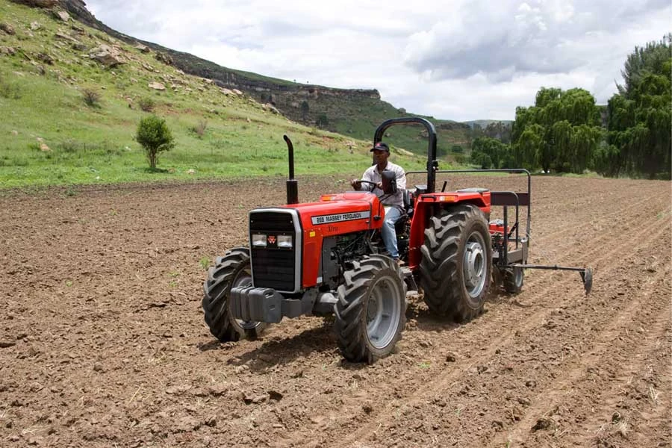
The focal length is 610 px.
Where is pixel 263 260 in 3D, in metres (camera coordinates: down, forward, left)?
(0.32, 5.35, 0.64)

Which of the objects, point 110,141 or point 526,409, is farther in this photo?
point 110,141

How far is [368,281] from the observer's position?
501 cm

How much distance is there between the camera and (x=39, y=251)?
32.6 feet

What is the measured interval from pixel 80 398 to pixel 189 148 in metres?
34.1

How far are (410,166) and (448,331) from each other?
37.4 meters

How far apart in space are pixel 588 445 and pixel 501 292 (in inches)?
163

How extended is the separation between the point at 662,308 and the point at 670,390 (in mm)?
2633

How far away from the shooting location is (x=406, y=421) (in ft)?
13.3

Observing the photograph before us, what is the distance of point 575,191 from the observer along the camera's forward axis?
81.8 feet

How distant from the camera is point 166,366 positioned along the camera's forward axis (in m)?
5.16

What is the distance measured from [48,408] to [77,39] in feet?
208

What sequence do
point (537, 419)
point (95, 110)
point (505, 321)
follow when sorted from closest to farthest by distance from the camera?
point (537, 419), point (505, 321), point (95, 110)

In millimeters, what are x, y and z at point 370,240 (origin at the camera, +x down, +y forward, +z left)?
(162, 6102, -349)

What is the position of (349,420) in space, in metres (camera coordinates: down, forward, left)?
(1.32, 4.09, -0.09)

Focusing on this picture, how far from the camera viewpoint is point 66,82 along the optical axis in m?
46.5

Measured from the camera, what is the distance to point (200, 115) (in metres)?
51.6

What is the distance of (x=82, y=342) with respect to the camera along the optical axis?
231 inches

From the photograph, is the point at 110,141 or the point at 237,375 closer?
the point at 237,375

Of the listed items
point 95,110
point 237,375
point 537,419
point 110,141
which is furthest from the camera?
point 95,110

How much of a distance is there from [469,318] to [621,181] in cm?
3002

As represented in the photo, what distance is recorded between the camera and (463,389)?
14.8ft

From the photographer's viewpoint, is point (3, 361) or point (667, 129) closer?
point (3, 361)
